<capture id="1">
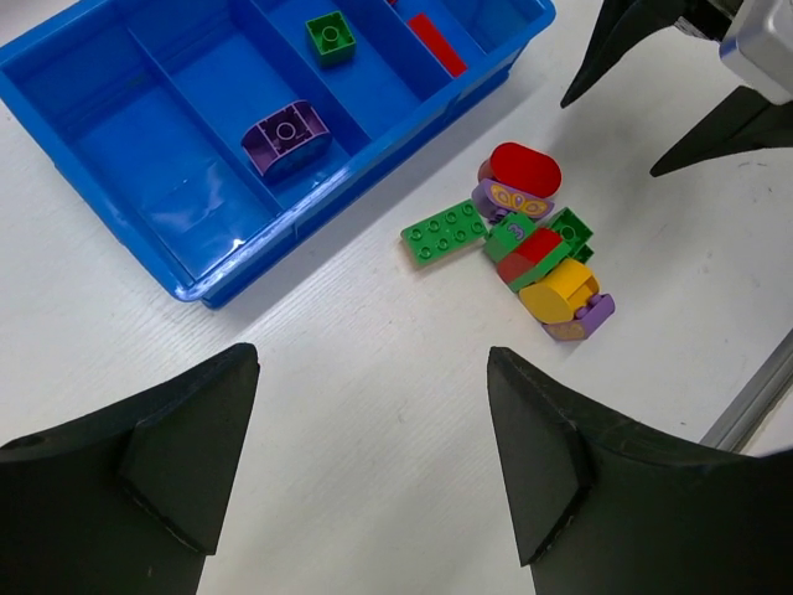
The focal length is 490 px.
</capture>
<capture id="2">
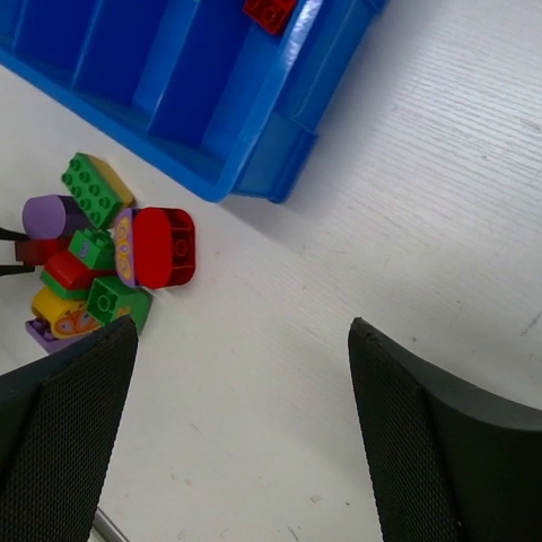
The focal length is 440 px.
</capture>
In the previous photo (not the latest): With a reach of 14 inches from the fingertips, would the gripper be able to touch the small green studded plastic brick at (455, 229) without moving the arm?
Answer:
Yes.
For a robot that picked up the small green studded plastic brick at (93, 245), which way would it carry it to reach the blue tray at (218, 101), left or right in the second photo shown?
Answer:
Right.
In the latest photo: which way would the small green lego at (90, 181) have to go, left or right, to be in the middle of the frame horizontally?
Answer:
Right.
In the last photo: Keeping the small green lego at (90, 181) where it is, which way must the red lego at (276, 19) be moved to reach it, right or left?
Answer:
Left.
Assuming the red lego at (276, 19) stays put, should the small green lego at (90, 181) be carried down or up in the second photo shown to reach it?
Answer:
Up.
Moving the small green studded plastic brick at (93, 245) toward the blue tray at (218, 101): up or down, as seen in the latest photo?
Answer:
Up.
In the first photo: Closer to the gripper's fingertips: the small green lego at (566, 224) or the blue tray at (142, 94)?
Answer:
The small green lego.
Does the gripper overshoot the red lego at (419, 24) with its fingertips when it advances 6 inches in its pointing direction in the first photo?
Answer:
No.
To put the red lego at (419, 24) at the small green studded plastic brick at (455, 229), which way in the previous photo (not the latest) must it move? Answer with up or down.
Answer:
Down.
